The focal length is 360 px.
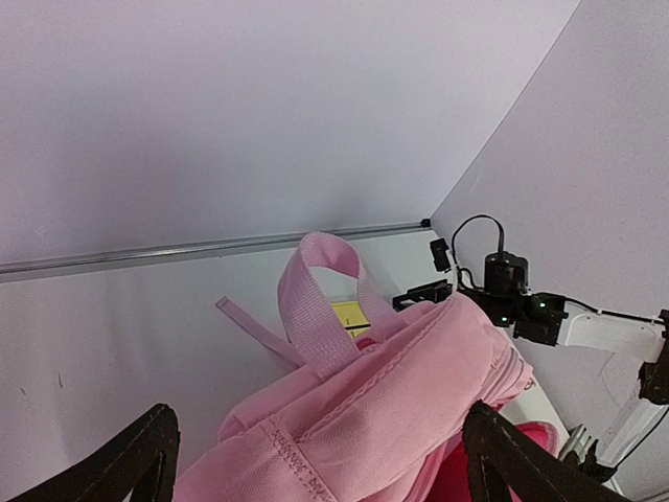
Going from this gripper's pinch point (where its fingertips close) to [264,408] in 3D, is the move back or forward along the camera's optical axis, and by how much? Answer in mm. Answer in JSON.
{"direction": "forward", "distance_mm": 47}

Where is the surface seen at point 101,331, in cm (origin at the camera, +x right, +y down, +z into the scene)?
(-34.7, 13.4, 46.7)

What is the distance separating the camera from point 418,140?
0.738 meters

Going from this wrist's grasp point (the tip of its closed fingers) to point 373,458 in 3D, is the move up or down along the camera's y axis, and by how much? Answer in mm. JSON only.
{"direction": "down", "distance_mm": 31}

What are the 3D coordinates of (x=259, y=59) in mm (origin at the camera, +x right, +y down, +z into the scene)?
(-92, -258, 445)

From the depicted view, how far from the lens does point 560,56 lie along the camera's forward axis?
646 millimetres

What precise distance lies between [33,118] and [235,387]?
48.3cm

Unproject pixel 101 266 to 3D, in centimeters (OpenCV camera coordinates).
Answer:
(-39.3, 3.8, 54.0)

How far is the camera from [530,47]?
639 millimetres

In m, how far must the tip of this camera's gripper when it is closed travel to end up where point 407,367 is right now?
0.059

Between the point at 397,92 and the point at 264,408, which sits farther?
the point at 397,92

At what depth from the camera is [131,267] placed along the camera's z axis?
1.850 ft

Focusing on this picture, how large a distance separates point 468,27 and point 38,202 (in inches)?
31.29

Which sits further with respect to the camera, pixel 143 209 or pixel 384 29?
pixel 143 209

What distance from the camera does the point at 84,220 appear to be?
49.6 cm

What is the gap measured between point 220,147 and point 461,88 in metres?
0.502

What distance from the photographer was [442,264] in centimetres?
58.9

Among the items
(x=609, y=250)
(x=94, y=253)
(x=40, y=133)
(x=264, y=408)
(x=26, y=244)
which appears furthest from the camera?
(x=609, y=250)

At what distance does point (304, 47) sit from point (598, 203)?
0.697 metres

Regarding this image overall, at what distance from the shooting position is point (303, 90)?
52.0 cm

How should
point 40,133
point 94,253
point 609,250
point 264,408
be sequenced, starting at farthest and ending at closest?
point 609,250, point 94,253, point 40,133, point 264,408

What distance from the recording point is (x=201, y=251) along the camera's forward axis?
2.184 ft

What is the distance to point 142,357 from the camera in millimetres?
472

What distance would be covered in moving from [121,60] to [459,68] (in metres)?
0.595

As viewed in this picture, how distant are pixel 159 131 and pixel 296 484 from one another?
1.587ft

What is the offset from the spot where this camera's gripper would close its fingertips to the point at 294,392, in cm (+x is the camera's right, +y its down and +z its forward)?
(-1.5, 1.5, 5.7)
